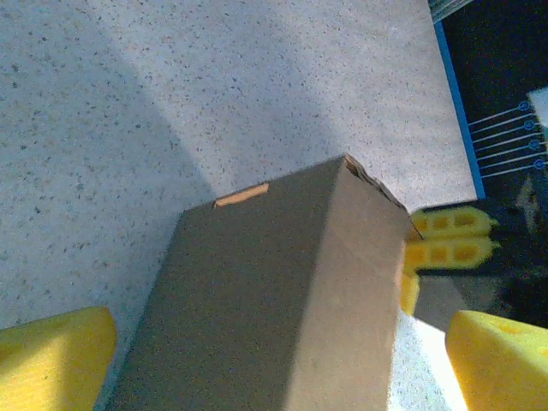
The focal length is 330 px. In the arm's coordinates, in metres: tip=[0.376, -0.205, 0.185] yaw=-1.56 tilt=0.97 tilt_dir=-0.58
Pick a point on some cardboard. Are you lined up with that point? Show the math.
Cardboard: pixel (271, 310)
Going straight down, the gripper lands at: (119, 310)
Offset right in the picture ~ 0.020 m
Offset up in the picture ~ 0.004 m
Picture right, in the arm's axes = (cos(yaw), sin(yaw)) = (cos(-1.56), sin(-1.56)) = (0.011, -1.000)
Picture up, in the arm's axes = (-sin(yaw), cos(yaw)) = (1.000, 0.011)
Move = offset right * picture right + offset up * picture up = 0.020 * (0.011, -1.000) + 0.004 * (1.000, 0.011) = (0.004, -0.020) m
Goal = tip + move = (0.376, -0.205) + (0.004, -0.020) = (0.380, -0.225) m
Length of the move = sqrt(0.004**2 + (-0.020)**2) = 0.02040 m
Lined up (within 0.02 m)? 0.02040 >= 0.02, so no
